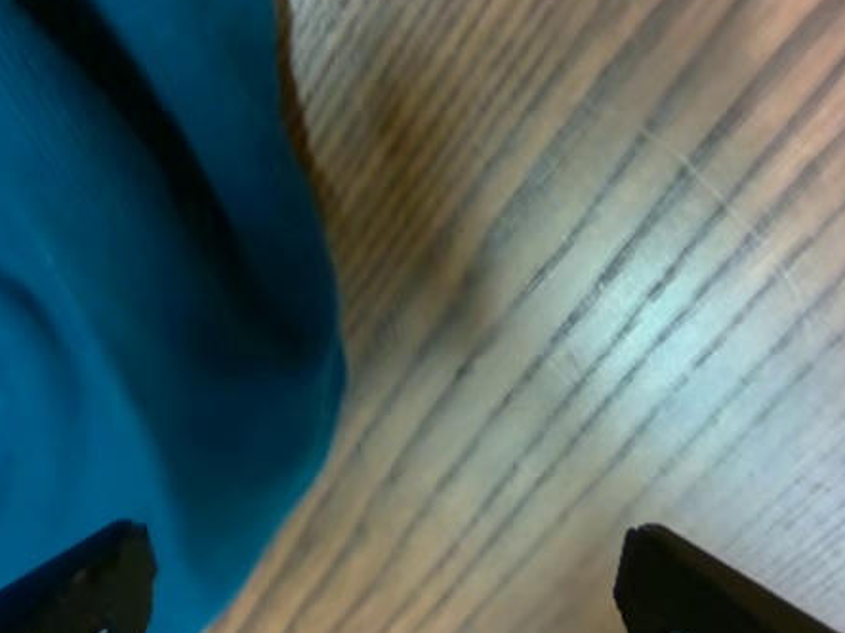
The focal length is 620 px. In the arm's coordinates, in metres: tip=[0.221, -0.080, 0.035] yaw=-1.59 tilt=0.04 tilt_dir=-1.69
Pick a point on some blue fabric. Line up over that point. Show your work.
Blue fabric: pixel (50, 382)
Spot straight below the gripper: (378, 401)
Offset right in the picture ≈ -0.071 m
Offset up in the picture ≈ 0.006 m
Picture right, in the arm's axes = (cos(yaw), sin(yaw)) = (cos(-1.59), sin(-1.59)) = (-0.019, -1.000)
Picture up, in the arm's axes = (-sin(yaw), cos(yaw)) = (1.000, -0.019)
Move = offset right * picture right + offset up * picture up = -0.071 * (-0.019, -1.000) + 0.006 * (1.000, -0.019) = (0.007, 0.071) m
Goal = tip + move = (0.221, -0.080) + (0.007, 0.071) = (0.228, -0.009) m
Distance to move = sqrt(0.007^2 + 0.071^2) = 0.071 m
Already lined up (within 0.02 m)? 0.071 >= 0.02, so no
